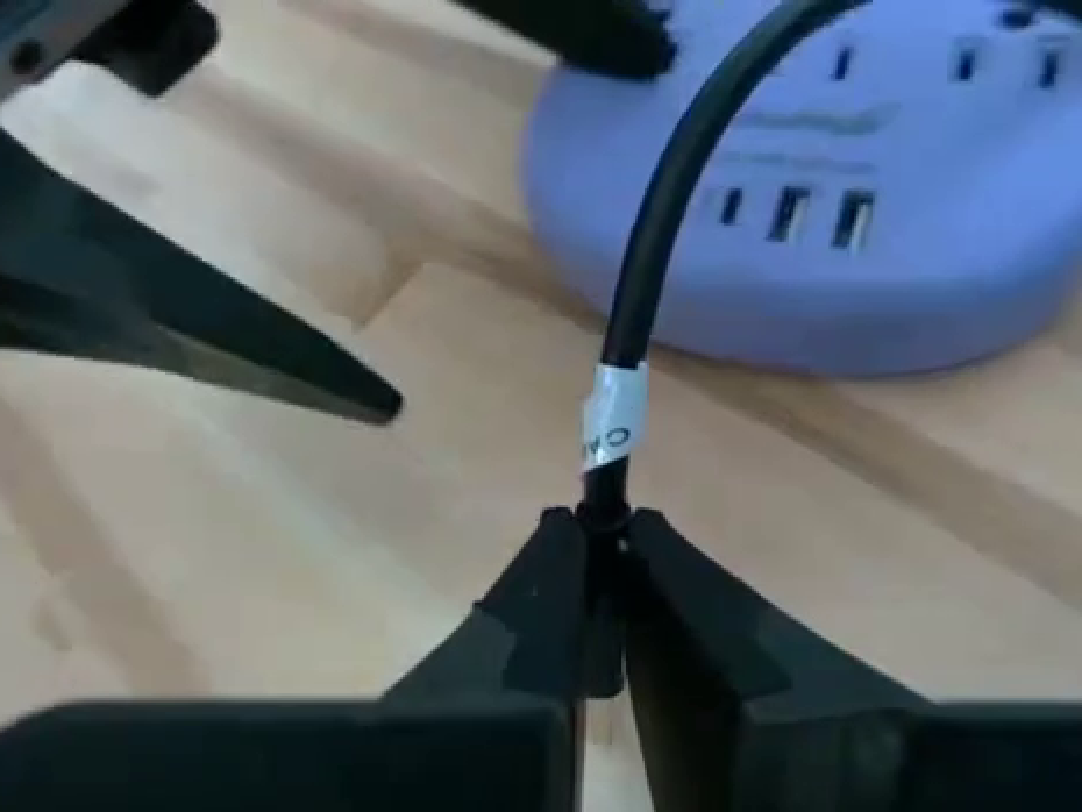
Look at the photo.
What depth does the camera see the white tag at?
Roughly 9.7 centimeters

What is the real-world size of the white tag at its longest?
Roughly 1.2 centimeters

